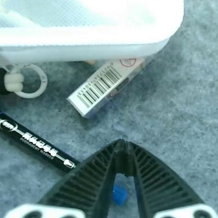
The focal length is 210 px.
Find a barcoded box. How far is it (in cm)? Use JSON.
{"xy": [106, 85], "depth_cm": 12.5}
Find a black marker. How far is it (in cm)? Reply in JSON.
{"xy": [31, 141], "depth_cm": 12.7}
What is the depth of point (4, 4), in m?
0.143
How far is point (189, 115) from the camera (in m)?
0.136
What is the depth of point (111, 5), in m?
0.147
